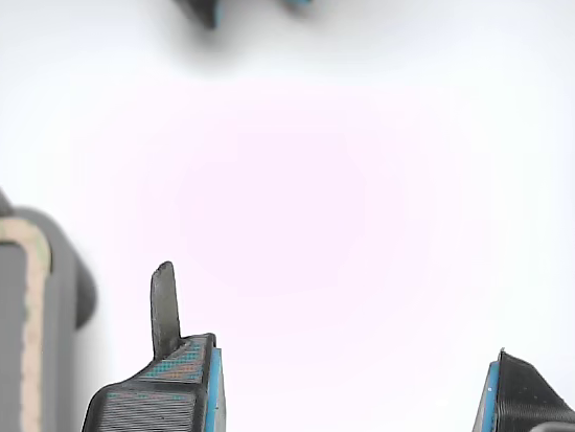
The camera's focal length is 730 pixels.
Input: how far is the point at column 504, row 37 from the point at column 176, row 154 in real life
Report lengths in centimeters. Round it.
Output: Approx. 21 cm.
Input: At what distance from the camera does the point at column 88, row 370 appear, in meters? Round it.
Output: Approx. 0.34 m.
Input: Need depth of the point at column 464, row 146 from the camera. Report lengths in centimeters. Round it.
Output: Approx. 39 cm.
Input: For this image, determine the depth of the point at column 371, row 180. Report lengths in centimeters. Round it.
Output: Approx. 38 cm.
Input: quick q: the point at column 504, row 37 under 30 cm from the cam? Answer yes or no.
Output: No.
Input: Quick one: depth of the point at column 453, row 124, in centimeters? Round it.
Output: Approx. 39 cm.
